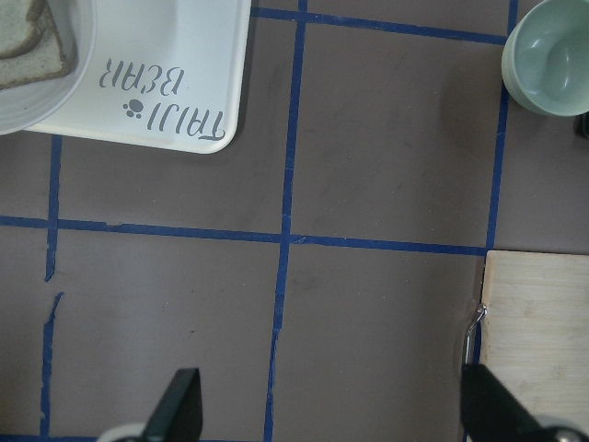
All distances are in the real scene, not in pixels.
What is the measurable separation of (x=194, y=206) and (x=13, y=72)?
0.211m

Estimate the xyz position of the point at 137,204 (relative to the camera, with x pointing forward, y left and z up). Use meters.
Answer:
(0.451, 0.172, 0.014)

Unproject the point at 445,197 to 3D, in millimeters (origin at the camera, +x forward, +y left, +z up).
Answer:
(483, -166, 23)

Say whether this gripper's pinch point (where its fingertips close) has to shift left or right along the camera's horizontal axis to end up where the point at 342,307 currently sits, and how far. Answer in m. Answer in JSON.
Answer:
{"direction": "right", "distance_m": 0.038}

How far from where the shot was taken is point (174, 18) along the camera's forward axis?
441 millimetres

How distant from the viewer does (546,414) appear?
500mm

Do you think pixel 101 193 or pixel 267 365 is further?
pixel 267 365

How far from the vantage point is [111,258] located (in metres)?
0.450

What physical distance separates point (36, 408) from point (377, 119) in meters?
0.484

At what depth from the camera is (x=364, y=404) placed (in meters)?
0.492

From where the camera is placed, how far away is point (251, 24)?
0.449 meters

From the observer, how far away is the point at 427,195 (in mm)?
481

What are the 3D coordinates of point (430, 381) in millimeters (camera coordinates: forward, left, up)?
(497, -152, -191)

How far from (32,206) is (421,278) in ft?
1.402

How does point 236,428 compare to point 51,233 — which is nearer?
point 51,233

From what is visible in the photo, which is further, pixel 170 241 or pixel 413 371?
pixel 413 371

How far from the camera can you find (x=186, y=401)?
12.7cm

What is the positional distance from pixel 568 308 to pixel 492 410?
18.01 inches

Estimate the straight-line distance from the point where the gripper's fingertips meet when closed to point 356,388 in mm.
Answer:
361

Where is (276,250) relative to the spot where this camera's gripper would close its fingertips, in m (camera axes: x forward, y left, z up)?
(0.310, 0.037, 0.024)

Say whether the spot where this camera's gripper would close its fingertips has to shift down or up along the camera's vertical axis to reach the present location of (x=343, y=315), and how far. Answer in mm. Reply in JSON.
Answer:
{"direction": "down", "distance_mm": 50}

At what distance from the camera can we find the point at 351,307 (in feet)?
1.582

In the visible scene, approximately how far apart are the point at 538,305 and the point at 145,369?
0.450m

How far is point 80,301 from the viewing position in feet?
1.469

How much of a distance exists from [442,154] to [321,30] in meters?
0.190
